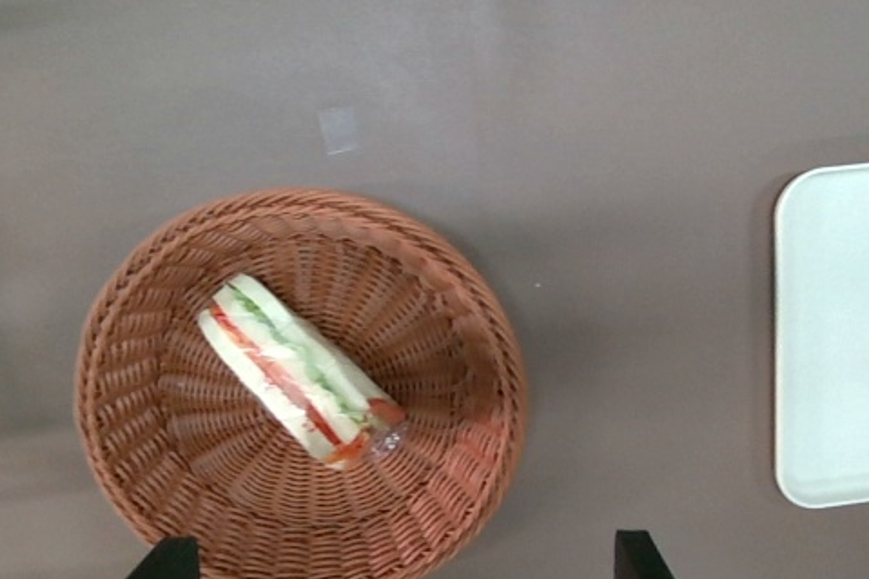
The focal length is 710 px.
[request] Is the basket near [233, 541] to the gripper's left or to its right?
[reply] left
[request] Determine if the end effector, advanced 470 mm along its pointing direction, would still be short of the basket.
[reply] nope
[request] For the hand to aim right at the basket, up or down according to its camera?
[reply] down
